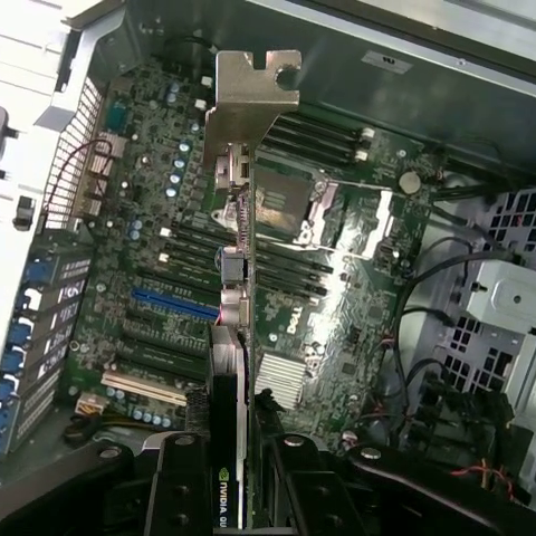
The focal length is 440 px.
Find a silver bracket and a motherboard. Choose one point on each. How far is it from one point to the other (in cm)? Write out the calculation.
Silver bracket: pixel (513, 296), depth ≈ 32.9 cm
Motherboard: pixel (343, 187), depth ≈ 39.5 cm
Offset across the image ≈ 14.5 cm
Depth offset = 39.5 - 32.9 = 6.6 cm
Distance = sqrt(offset across the image^2 + depth offset^2) = sqrt(14.5^2 + 6.6^2) = 15.9 cm
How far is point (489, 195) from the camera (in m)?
0.417
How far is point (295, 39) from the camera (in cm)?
27.8
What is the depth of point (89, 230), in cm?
39.2
